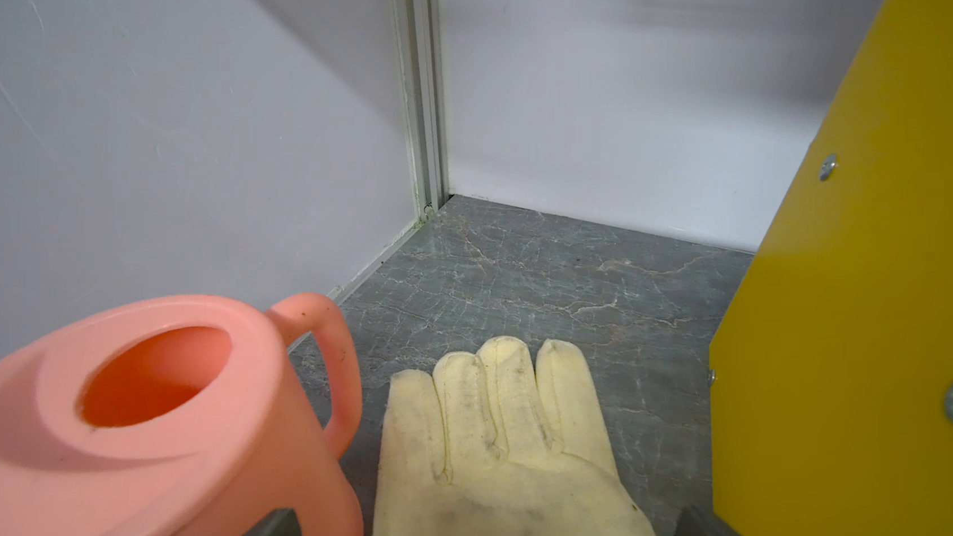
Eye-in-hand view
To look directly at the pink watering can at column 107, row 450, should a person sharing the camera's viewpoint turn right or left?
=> left
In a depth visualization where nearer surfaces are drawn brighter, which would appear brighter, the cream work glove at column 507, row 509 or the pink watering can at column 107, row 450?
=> the pink watering can
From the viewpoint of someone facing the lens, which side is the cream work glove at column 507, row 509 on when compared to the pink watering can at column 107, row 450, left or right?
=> left
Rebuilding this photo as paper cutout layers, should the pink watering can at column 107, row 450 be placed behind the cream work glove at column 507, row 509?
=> no
